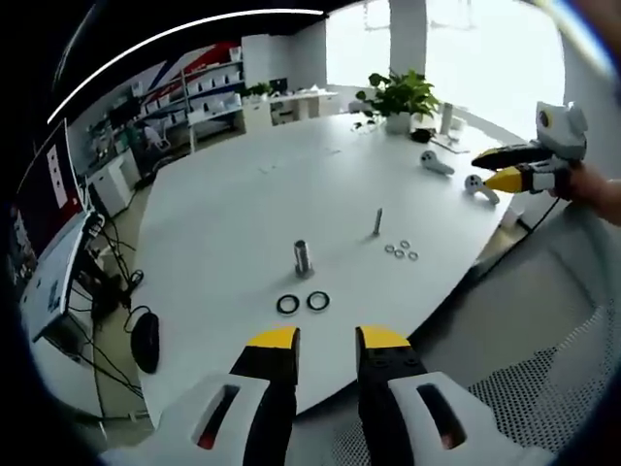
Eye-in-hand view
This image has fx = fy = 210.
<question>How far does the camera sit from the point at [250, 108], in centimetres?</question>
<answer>The point at [250, 108] sits about 236.0 cm away.</answer>
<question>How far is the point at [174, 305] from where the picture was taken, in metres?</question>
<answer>The depth is 0.275 m.</answer>
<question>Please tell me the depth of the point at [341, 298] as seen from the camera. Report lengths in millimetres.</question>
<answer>Its depth is about 293 mm.</answer>
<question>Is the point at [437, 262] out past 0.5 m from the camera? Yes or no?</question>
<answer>No</answer>
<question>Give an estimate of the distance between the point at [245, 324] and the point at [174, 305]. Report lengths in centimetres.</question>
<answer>It comes to 15.0 cm.</answer>
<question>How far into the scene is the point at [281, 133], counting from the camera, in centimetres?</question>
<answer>Approximately 92.2 cm.</answer>
